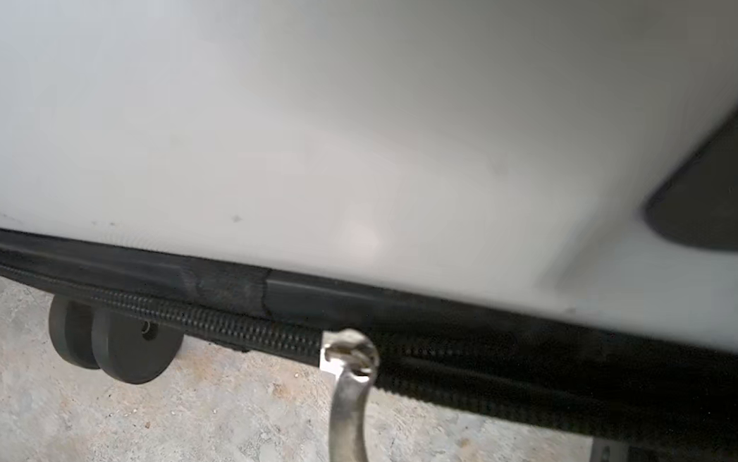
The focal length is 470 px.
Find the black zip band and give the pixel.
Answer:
(529, 372)

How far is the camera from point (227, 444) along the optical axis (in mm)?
244

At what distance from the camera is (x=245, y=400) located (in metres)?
0.247

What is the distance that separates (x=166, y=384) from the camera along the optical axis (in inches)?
10.28

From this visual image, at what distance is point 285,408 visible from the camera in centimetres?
24.0

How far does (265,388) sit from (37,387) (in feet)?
0.568

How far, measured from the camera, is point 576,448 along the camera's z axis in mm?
206

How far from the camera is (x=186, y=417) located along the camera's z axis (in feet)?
0.832

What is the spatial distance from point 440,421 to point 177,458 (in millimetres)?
148

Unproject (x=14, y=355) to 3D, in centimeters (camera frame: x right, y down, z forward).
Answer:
(-24.9, 8.1, 29.7)

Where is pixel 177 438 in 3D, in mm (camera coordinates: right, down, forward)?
(-110, 111, 252)

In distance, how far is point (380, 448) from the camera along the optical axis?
0.736ft

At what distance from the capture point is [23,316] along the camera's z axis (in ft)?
0.988
